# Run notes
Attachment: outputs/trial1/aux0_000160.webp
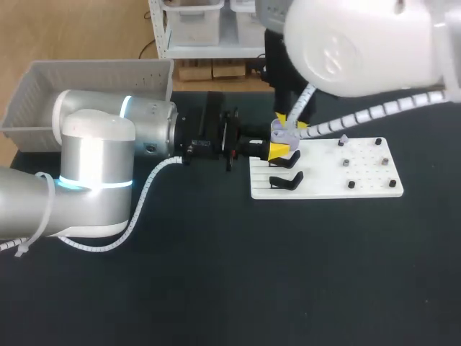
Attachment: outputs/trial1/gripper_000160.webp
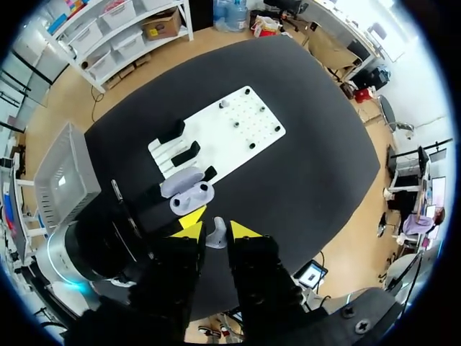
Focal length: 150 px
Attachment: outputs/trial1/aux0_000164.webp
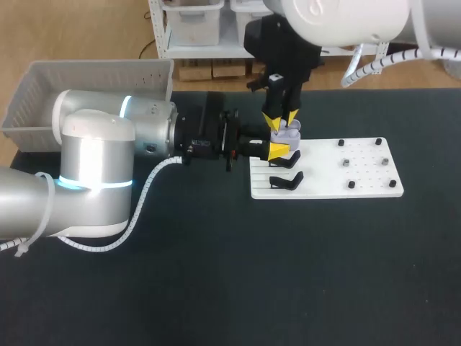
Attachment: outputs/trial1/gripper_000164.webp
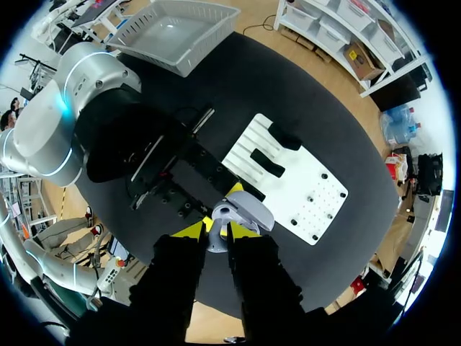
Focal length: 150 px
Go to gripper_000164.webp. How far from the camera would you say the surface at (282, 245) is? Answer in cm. About 29.6 cm
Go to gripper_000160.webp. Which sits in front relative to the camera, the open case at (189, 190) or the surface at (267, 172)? The open case at (189, 190)
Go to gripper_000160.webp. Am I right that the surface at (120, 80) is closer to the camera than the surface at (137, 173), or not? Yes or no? No
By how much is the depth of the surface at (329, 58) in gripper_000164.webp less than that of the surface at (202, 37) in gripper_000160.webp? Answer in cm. 33.4 cm
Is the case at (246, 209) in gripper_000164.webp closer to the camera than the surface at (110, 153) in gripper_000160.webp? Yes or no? Yes
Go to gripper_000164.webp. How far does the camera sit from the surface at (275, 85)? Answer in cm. About 29.4 cm
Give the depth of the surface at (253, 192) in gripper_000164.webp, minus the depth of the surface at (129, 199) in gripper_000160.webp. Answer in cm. -5.1 cm
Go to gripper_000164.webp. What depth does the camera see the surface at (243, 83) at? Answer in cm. About 29.8 cm
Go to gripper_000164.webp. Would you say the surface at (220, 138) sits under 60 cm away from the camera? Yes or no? Yes
